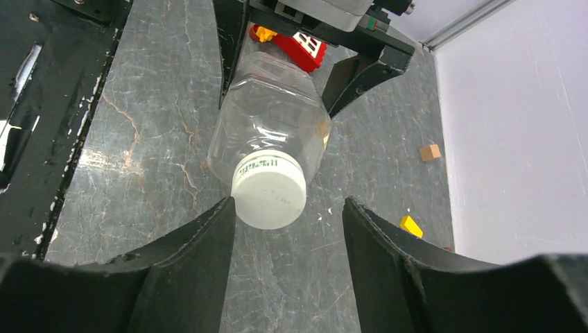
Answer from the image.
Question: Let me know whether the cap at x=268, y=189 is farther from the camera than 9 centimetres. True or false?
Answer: True

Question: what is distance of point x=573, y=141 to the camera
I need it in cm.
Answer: The camera is 55.0 centimetres from point x=573, y=141.

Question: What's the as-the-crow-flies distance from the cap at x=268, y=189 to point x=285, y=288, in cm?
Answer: About 30.5 centimetres, straight-line.

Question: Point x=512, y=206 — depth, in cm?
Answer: 60.6 centimetres from the camera.

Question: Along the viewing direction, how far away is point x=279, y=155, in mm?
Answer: Around 162 millimetres.

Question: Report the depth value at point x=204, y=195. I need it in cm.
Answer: 38.8 centimetres or so.

